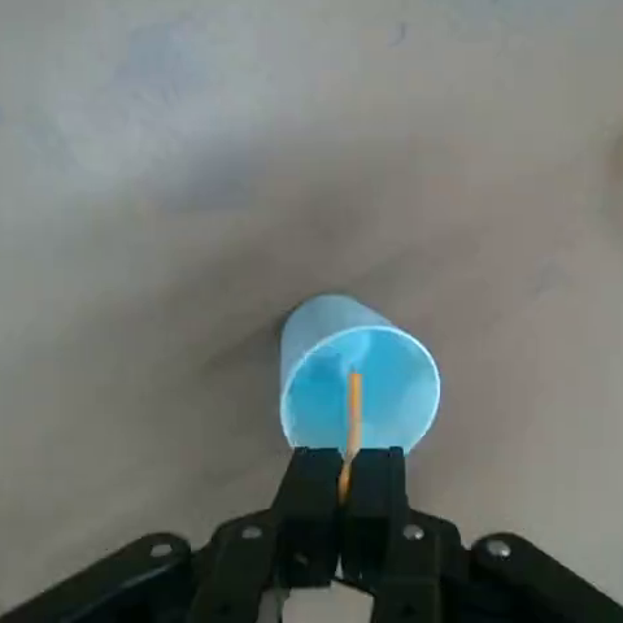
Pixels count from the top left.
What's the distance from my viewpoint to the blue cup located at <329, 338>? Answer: 20.8 cm
